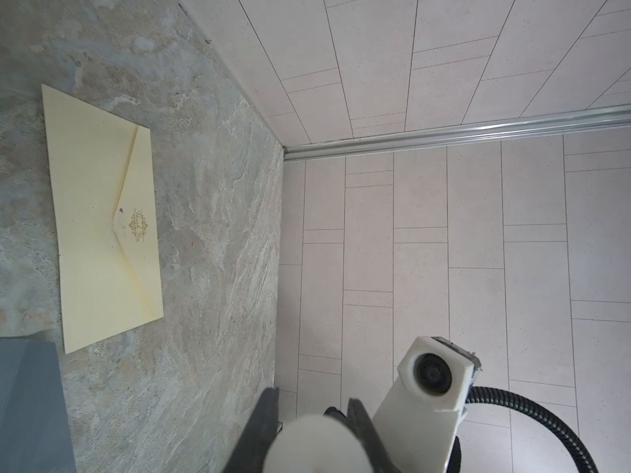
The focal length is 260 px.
Between the spot at pixel (411, 362) and the spot at pixel (342, 267), how far is it in centimetres?
approximately 57.8 centimeters
The spot at pixel (149, 34) or the spot at pixel (342, 267): which one is nearer the camera?
the spot at pixel (149, 34)
At what distance from the camera does the spot at pixel (411, 362) appear in centimetres?
approximately 16.5 centimeters
Let me know the depth of the spot at pixel (373, 113). (Unit: centimetres)
approximately 65.8 centimeters
